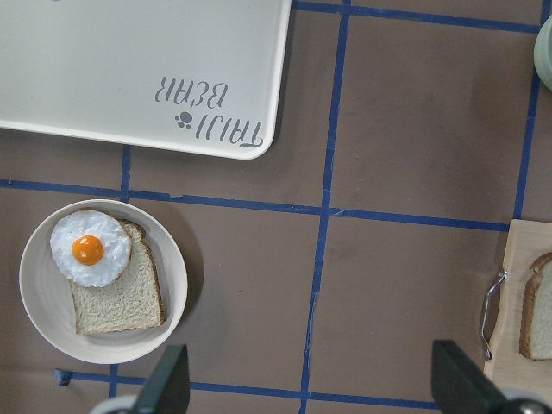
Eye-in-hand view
Are the jaws located right of the bread at pixel (536,335) in this frame?
1. Yes
2. No
2. No
In comparison with the plate at pixel (45,288), is the bread at pixel (536,335) positioned left or right in the photo?
1. right
2. left
1. right
Will the fingertips stop short of the plate at pixel (45,288) if the gripper is pushed forward 80 centimetres?
1. No
2. Yes
1. No
